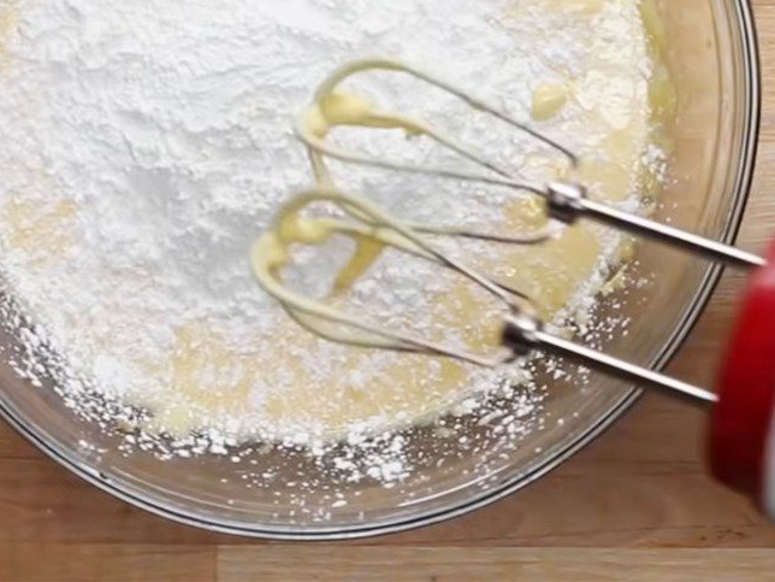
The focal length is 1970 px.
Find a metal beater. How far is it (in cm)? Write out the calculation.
Pixel: (423, 236)
Opposite edges: (300, 193), (715, 395)
Span in the image = √((715 − 300)² + (395 − 193)²) = 462 px
Actual span ≈ 12.6 cm
Distance = focal length × actual span / span in the image = 1970 × 12.6 / 462 = 53.7 cm
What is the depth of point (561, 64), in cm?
59.9
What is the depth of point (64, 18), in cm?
60.4
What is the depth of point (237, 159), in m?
0.581
